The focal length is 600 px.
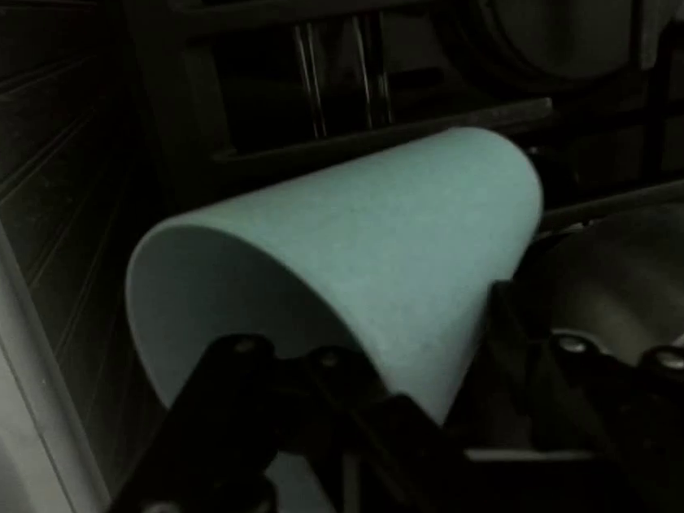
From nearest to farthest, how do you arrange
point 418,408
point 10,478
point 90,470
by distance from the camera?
point 418,408, point 10,478, point 90,470

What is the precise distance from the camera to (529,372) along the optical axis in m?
0.139

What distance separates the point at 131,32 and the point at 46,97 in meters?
0.216

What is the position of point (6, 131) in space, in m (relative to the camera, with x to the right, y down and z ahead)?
(-0.165, -0.062, 0.299)

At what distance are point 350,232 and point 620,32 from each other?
7.65 inches

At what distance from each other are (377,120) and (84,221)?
0.232m

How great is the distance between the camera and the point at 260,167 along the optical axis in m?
0.220

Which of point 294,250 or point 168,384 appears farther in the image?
point 168,384

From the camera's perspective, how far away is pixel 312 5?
0.658 feet

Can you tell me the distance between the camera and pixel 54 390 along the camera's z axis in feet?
0.886

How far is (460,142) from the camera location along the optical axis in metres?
0.203

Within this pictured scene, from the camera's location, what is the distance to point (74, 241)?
14.63 inches

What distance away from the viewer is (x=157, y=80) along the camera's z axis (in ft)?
0.663

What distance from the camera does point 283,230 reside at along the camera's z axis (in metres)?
0.132

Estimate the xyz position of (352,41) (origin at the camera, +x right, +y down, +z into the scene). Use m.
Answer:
(0.004, -0.090, 0.248)

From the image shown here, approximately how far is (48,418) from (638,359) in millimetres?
235

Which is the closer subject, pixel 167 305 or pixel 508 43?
pixel 167 305

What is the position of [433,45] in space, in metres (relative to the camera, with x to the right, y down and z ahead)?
(0.040, -0.094, 0.262)

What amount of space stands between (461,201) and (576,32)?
0.449 ft

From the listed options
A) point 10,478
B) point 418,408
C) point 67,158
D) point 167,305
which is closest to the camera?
point 418,408

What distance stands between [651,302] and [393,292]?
10.8cm

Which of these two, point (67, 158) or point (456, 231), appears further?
point (67, 158)

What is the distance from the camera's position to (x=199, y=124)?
0.210m
